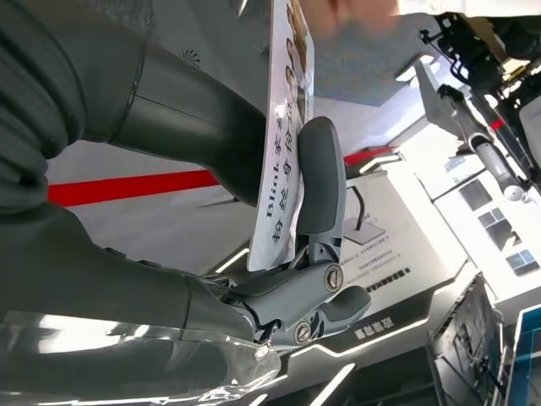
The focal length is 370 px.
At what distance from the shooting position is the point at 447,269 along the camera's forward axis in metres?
3.87

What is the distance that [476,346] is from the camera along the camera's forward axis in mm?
2472

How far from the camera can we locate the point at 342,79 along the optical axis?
2.84m

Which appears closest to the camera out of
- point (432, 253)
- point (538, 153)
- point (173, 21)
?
point (173, 21)

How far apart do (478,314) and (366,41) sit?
2195 millimetres

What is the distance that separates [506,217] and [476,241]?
0.43 meters

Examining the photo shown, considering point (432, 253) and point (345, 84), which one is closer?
point (345, 84)

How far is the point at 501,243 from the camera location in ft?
13.14

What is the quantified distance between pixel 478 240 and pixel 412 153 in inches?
65.88

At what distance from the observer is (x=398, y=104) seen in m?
4.16

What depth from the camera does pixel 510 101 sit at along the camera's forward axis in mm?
1548

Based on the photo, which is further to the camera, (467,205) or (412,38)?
(467,205)

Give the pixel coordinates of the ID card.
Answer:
(283, 127)

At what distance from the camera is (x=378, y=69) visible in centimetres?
306.3

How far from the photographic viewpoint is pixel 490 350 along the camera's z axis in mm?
2679

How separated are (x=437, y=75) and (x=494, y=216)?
1.96 meters

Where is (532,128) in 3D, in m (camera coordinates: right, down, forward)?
(1.091, -0.311, 1.426)

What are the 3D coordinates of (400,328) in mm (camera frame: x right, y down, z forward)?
(1499, 1449, 4065)
